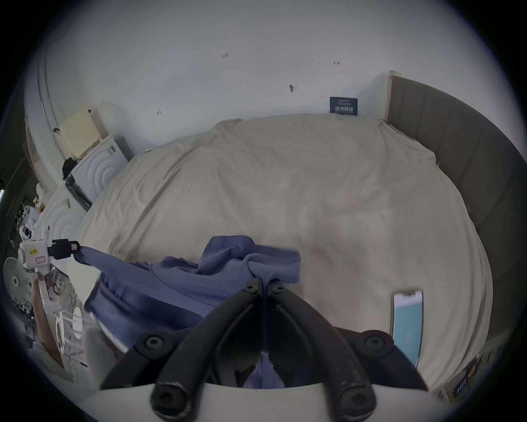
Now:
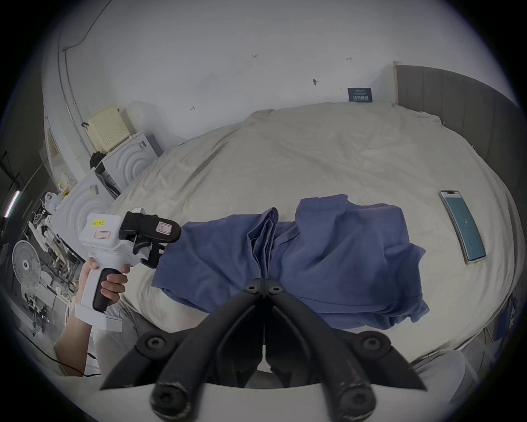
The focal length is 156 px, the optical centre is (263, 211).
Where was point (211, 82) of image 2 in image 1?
[177, 85]
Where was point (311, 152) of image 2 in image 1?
[251, 215]
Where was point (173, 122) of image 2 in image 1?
[141, 126]
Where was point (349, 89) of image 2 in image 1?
[332, 98]
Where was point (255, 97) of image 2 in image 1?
[223, 103]
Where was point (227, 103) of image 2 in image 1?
[194, 109]
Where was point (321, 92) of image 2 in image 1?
[298, 100]
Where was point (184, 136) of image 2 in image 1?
[153, 141]
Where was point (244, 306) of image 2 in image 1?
on the gripper
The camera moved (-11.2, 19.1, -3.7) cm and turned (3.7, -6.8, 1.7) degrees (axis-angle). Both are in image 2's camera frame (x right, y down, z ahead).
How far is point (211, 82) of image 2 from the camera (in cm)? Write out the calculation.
Same point in image 1: (177, 85)
Lens distortion: too large to triangulate
Estimated depth ≈ 87.0 cm
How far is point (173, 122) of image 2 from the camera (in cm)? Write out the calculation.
Same point in image 1: (141, 126)
Lens distortion: too large to triangulate
Estimated depth ≈ 116.6 cm
